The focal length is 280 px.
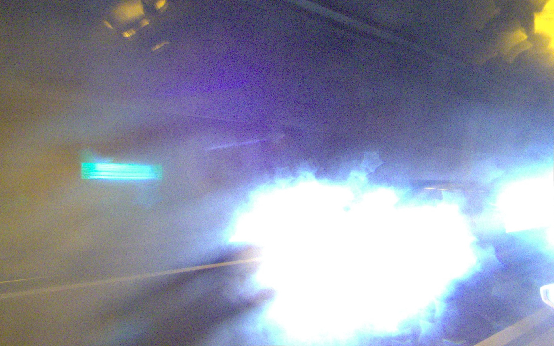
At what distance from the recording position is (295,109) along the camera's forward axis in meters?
7.43

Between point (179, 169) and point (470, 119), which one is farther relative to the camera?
point (470, 119)

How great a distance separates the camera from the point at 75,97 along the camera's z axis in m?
5.08

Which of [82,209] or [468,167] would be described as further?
[468,167]

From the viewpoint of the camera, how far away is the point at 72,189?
5112 mm

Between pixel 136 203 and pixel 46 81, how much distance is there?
250 centimetres

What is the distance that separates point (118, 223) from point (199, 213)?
1.56m

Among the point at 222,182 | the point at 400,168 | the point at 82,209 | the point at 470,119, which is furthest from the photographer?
the point at 470,119

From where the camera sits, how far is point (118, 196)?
5.44m

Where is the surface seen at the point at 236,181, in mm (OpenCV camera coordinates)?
(-1015, 150, 6738)

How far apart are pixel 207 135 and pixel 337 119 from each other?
12.6 feet

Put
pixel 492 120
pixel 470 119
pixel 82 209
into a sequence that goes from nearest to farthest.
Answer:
pixel 82 209 < pixel 470 119 < pixel 492 120

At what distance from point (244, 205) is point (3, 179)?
4310 millimetres

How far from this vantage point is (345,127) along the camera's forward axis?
8.39m

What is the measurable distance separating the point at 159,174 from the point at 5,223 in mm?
2453

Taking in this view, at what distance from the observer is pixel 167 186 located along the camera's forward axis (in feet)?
19.5

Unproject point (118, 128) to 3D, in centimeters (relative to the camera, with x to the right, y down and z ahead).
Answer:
(-308, -86, 544)

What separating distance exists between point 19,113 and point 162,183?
251 centimetres

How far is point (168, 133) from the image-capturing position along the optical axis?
234 inches

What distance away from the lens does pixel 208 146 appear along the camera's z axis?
636cm

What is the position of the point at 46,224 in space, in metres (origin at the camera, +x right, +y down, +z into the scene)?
(-3.98, 0.81, 4.85)

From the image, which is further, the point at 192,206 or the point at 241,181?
the point at 241,181

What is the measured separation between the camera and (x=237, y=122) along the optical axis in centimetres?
667
